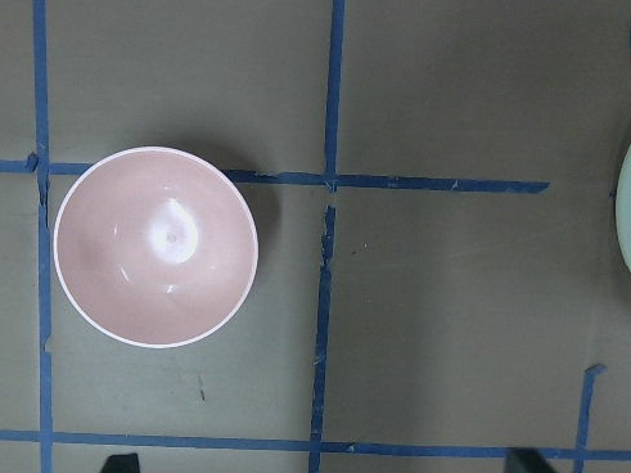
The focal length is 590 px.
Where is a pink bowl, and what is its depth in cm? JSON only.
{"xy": [156, 235], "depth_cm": 49.6}
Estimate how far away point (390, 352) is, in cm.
52.2
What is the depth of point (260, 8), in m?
0.477
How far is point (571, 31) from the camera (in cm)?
48.3
